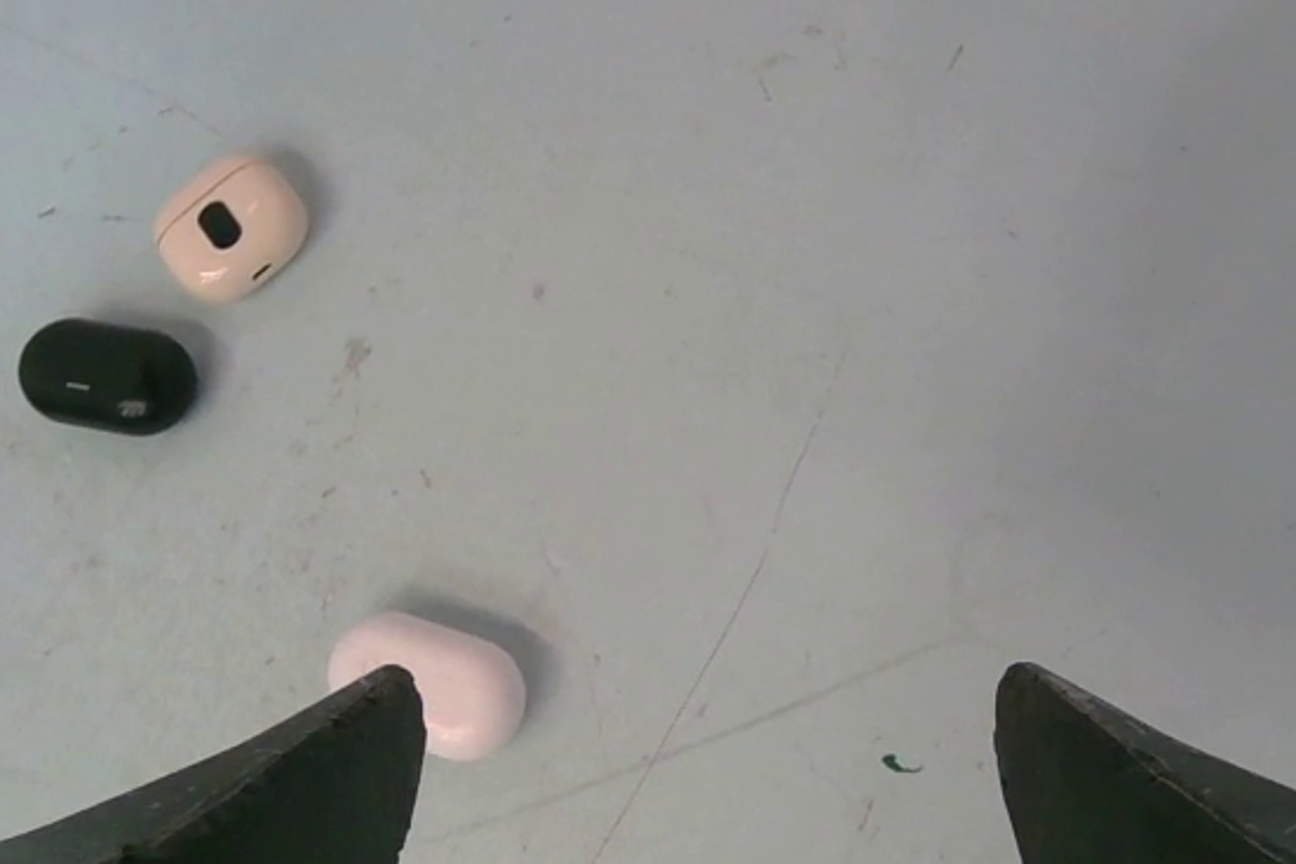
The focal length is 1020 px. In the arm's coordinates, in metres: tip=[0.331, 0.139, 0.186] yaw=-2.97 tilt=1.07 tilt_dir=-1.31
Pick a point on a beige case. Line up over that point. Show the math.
Beige case: pixel (219, 264)
Spot straight below the gripper: (802, 719)
Gap right in the image ≈ -0.200 m
Gap up in the image ≈ 0.162 m
Image right, in the arm's axes = (cos(yaw), sin(yaw)) = (cos(-2.97), sin(-2.97)) = (-0.985, -0.171)
Image up, in the arm's axes = (-sin(yaw), cos(yaw)) = (0.171, -0.985)
Move = gap right × image right + gap up × image up = -0.200 × (-0.985, -0.171) + 0.162 × (0.171, -0.985) = (0.225, -0.125) m
Goal = tip + move = (0.331, 0.139) + (0.225, -0.125) = (0.556, 0.014) m
Length of the move = √(0.225² + (-0.125)²) = 0.257 m
Lined up to begin with (within 0.02 m)? 0.257 ≥ 0.02, so no
